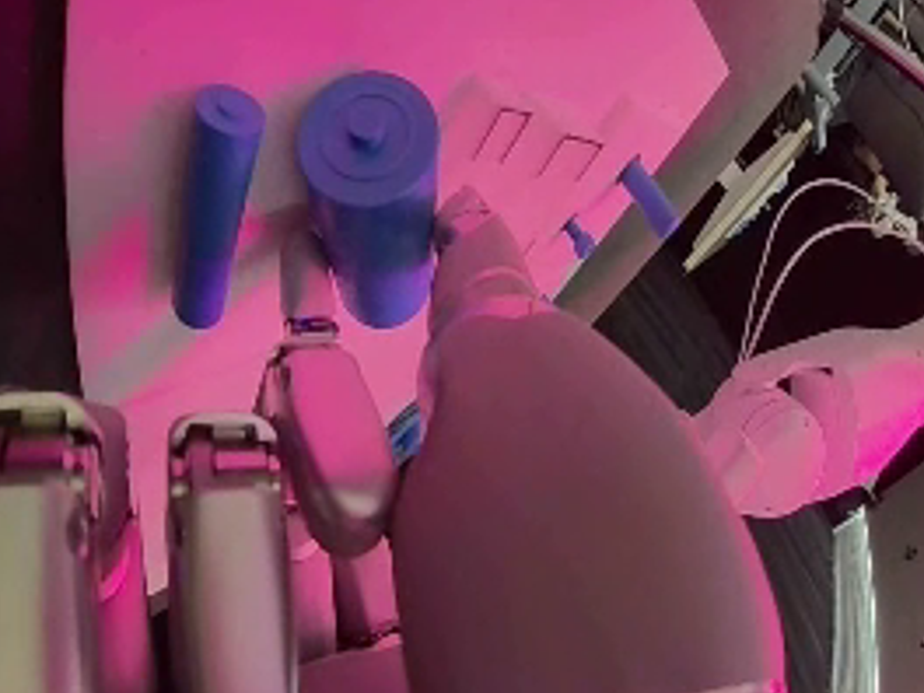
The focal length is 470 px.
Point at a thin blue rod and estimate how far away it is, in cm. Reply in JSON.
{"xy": [211, 201], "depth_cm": 8.8}
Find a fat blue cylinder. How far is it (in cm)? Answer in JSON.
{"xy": [376, 180], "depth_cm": 10.1}
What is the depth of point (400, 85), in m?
0.104
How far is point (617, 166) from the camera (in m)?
0.253
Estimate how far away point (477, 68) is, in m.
0.132
